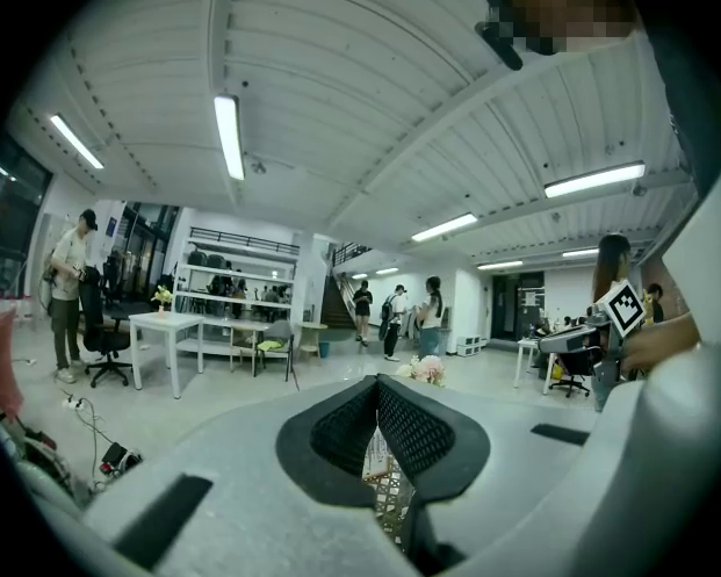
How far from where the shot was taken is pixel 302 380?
2189 mm

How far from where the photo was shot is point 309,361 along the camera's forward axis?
293.9cm

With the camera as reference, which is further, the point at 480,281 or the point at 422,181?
the point at 480,281

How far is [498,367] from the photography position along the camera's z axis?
2.977 meters

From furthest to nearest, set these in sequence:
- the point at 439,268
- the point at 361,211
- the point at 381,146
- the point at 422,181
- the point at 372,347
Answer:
the point at 439,268
the point at 372,347
the point at 361,211
the point at 422,181
the point at 381,146

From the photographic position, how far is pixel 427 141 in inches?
49.84

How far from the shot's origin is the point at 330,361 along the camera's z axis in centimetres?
308.5

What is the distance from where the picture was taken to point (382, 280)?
635.8 cm

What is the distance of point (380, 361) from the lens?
131.14 inches

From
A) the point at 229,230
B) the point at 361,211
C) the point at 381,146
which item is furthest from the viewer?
the point at 229,230

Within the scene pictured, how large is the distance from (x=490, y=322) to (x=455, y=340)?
2.309 m

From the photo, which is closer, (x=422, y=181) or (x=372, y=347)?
(x=422, y=181)

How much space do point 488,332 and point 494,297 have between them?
1.299m

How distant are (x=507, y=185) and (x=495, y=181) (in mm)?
213

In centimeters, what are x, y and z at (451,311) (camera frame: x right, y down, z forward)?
(233.9, 60.4, 420.2)

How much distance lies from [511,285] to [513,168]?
5.206 meters

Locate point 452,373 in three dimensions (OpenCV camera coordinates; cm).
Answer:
(168.6, 157.9, 282.9)

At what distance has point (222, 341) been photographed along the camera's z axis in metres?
2.660

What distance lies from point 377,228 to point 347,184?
5.601 ft

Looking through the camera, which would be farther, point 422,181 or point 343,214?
point 343,214

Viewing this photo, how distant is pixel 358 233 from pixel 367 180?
1875 millimetres

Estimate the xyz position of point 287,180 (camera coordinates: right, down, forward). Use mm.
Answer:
(-1116, -1628, 2322)

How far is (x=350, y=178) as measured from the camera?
88.10 inches
